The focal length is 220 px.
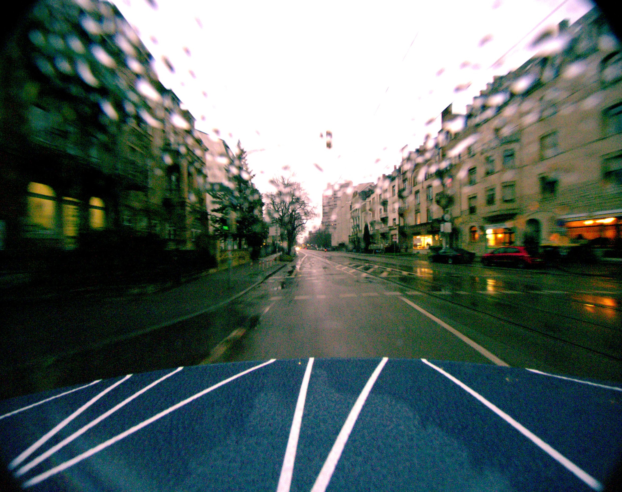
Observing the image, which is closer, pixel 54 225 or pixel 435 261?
pixel 54 225

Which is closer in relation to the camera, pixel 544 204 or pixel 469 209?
pixel 544 204

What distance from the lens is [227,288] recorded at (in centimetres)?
920

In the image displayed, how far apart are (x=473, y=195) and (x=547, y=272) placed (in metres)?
15.3

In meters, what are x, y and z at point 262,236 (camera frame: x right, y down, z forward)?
(-5.18, -1.27, 22.71)

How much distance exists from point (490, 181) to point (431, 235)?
14.0 meters

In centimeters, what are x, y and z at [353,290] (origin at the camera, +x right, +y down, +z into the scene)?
(155, 156, 810)

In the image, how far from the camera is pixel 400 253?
3546cm

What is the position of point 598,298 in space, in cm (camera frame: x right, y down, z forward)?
(834, 147, 637)

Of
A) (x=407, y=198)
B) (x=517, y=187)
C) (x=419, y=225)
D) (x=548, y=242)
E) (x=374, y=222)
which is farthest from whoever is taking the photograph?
(x=374, y=222)

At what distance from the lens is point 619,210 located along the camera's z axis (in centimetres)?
1423

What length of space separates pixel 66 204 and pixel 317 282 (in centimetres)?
1278

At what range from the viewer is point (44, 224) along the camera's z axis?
976 cm

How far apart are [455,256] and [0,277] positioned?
2592cm

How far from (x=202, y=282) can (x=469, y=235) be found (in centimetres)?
2949

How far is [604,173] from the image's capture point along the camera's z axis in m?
15.0

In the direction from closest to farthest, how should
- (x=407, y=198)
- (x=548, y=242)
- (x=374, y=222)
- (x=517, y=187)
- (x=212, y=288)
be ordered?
(x=212, y=288)
(x=548, y=242)
(x=517, y=187)
(x=407, y=198)
(x=374, y=222)

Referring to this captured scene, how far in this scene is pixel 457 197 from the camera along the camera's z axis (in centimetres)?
2852

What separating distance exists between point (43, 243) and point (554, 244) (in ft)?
104

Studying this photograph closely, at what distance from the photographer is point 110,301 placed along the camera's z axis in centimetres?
671

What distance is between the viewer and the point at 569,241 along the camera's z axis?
1722cm

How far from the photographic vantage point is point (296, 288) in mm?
9093
